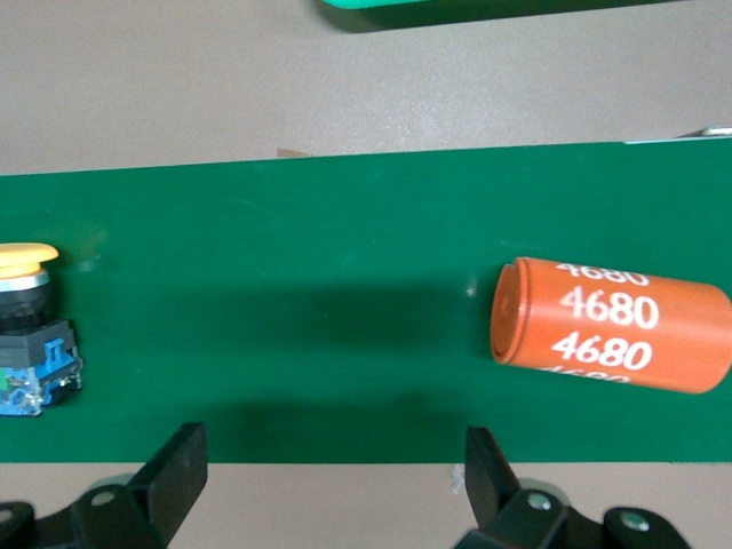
[request] depth of the point at 548,96
[centimetres]
[reply] around 25.5 cm
[request] Depth comparison between the point at 414,294 and the point at 260,136: which is farther?
[reply] the point at 260,136
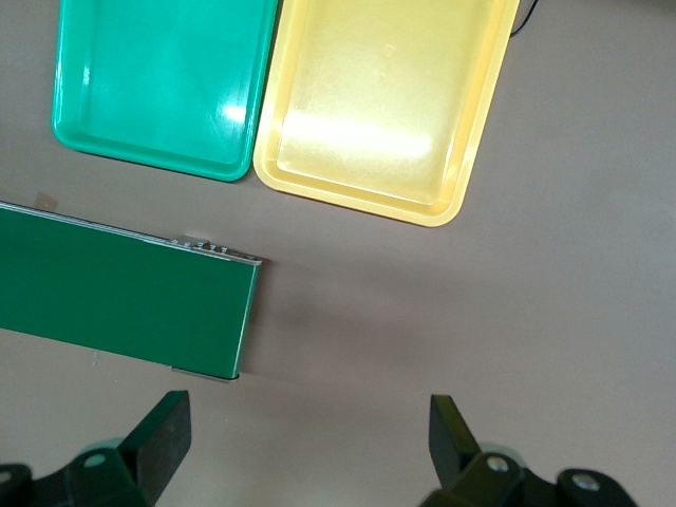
[request] depth of the point at 266,185
[centimetres]
[reply] around 53.4 cm
[request] Depth comparison between the point at 279,335 and the point at 73,261: which is farther?
[reply] the point at 279,335
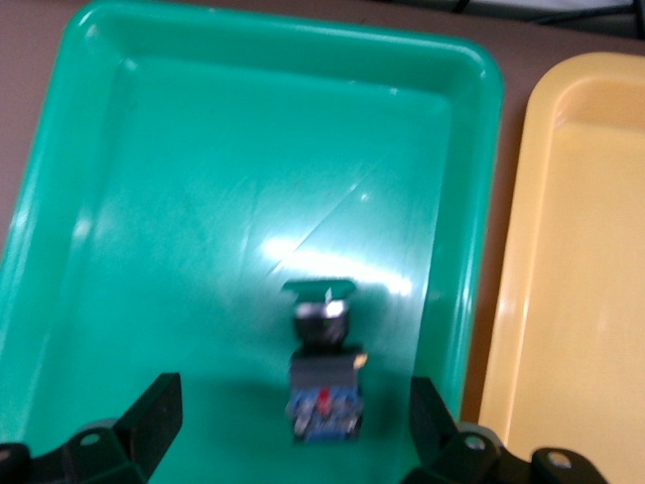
[request] depth of the point at 481,258
[centimetres]
[reply] around 19.7 cm
